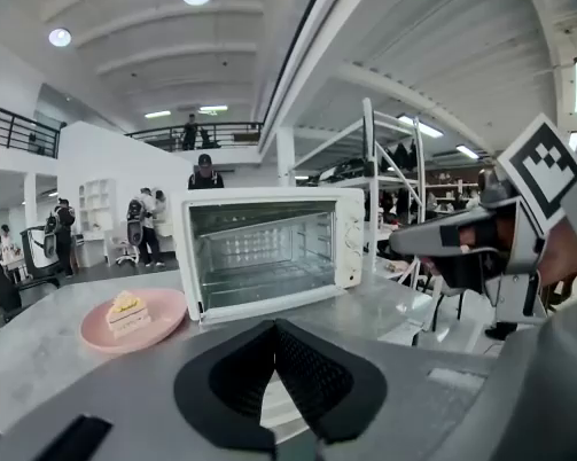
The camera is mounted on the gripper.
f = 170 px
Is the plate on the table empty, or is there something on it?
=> Something is on it
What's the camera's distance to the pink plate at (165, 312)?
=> Approx. 0.32 m.
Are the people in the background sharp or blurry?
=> Somewhat blurry
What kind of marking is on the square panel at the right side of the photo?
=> A black and white blocky marker pattern
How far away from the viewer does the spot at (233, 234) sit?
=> Approx. 0.35 m.
